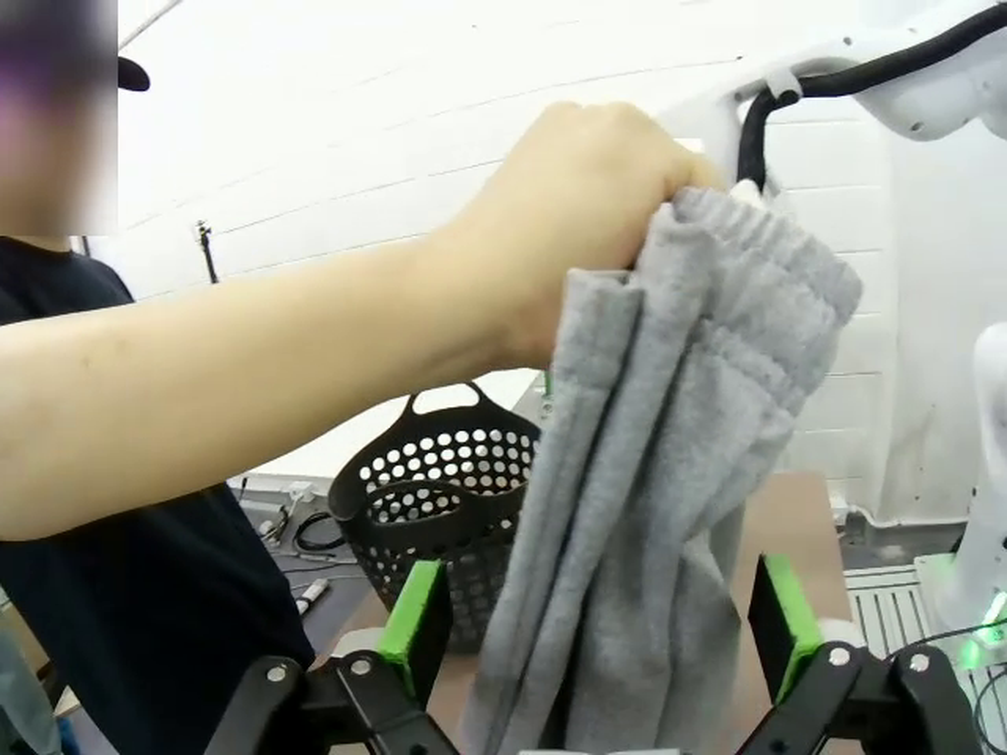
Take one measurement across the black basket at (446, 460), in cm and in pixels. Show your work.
Real size ≈ 25.5 cm
Opposite edges: (382, 600), (507, 412)
Size in the image = √((507 − 382)² + (600 − 412)²) = 226 px
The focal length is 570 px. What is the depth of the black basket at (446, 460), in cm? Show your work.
Depth = focal length × real size ÷ size in the image = 570 × 25.5 ÷ 226 = 64.3 cm
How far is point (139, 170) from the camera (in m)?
2.21
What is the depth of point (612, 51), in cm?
149.7
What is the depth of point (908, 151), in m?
1.27
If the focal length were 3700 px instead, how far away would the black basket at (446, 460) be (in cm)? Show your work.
Depth = focal length × real size ÷ size in the image = 3700 × 25.5 ÷ 226 = 417.5 cm
